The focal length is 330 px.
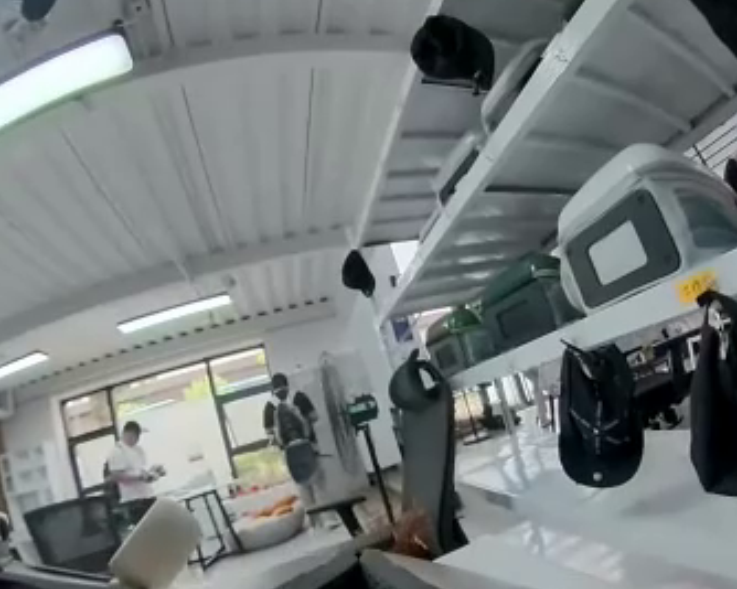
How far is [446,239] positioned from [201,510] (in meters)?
3.648

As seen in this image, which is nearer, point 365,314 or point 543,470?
point 543,470

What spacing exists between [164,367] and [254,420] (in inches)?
55.72

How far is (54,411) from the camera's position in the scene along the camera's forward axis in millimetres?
3344

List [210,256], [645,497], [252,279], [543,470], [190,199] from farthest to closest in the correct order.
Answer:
[252,279] > [210,256] > [190,199] > [543,470] > [645,497]

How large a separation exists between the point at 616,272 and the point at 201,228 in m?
2.970

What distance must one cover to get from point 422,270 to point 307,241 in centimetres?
238.7

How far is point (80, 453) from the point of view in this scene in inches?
127.83

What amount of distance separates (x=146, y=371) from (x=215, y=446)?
1.378 m

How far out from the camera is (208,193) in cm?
247.4

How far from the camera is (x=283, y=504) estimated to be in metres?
3.127

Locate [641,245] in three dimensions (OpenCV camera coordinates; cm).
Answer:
(44.1, -10.5, 48.0)

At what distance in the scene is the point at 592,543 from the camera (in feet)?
1.485

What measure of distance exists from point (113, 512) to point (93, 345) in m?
3.213

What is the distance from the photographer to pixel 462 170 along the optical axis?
1024mm

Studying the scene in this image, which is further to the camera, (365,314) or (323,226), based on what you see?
(365,314)

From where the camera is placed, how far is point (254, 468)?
346.6 cm

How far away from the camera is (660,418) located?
121.2 cm

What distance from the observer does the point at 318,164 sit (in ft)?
8.665

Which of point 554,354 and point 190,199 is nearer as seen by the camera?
point 554,354

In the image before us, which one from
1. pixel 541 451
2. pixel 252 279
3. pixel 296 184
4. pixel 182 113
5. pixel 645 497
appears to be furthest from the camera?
pixel 252 279

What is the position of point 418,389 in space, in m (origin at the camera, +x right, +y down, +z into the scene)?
(0.154, 0.283, 0.977)

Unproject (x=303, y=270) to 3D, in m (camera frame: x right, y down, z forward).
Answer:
(-0.769, -0.302, 4.031)
